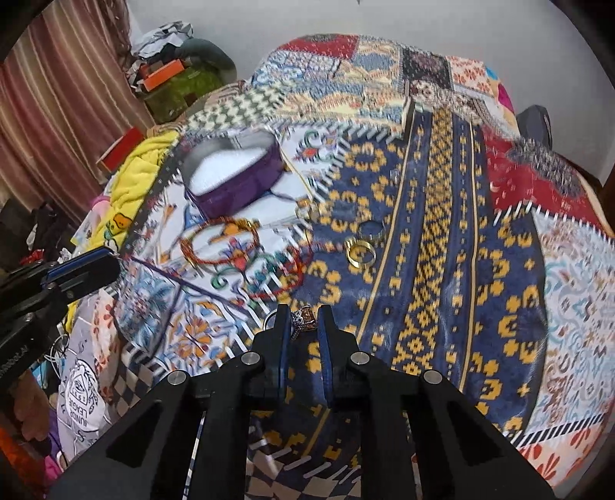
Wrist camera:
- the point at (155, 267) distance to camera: 18 cm
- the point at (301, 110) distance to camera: 25 cm
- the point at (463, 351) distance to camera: 11 cm
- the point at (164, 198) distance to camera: 25 cm
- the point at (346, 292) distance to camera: 14 cm
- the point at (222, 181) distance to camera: 18 cm
